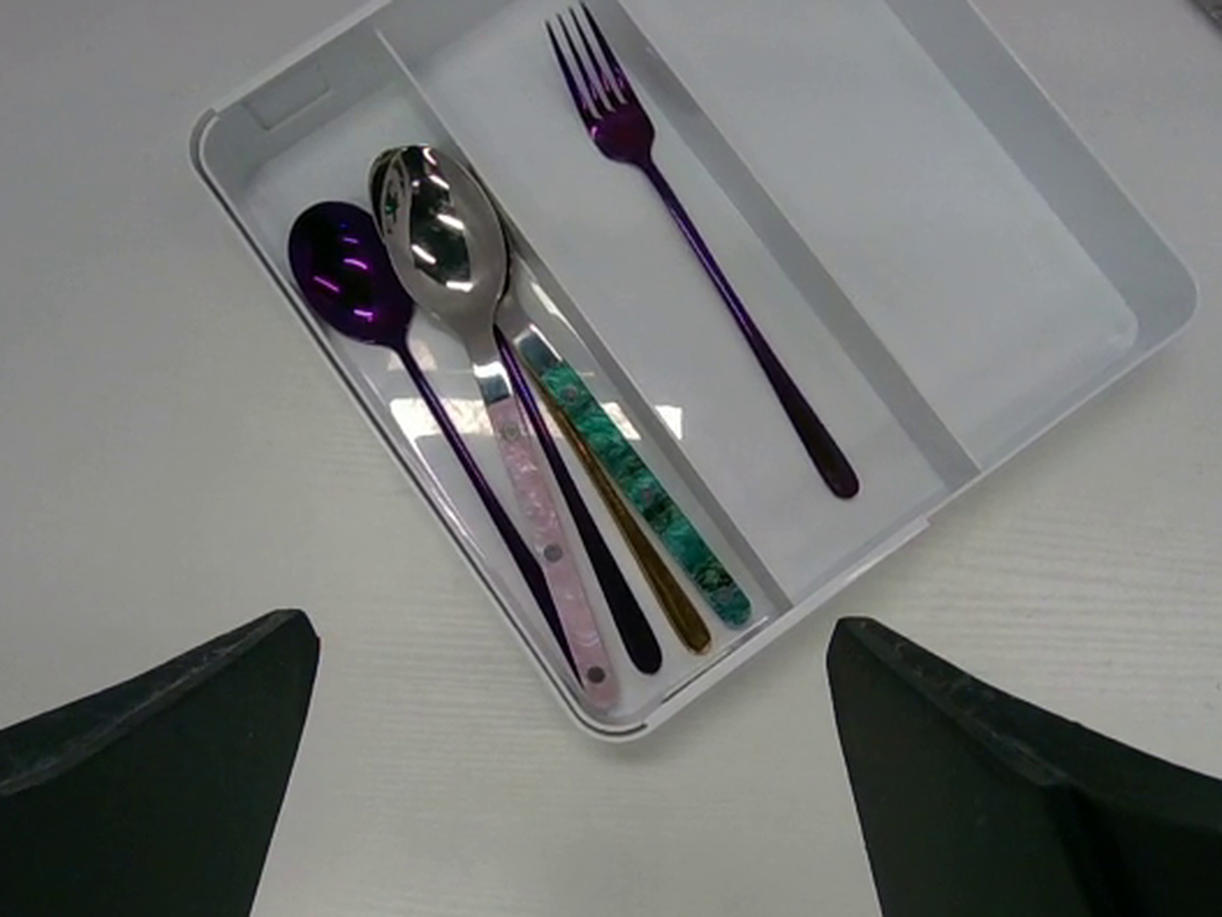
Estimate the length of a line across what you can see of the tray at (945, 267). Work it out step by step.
Physical span ≈ 27.2 cm
Edge pixels: (391, 448), (987, 30)
Apparent span = √((987 − 391)² + (448 − 30)²) = 728 px
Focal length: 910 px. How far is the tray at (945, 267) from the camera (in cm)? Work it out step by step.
Depth = focal length × physical span / apparent span = 910 × 27.2 / 728 = 34.0 cm
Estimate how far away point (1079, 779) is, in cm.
7.9
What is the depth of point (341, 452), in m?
0.348
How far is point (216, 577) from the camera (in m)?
0.344
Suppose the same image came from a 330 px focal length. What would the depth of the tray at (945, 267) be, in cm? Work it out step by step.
Depth = focal length × physical span / apparent span = 330 × 27.2 / 728 = 12.3 cm
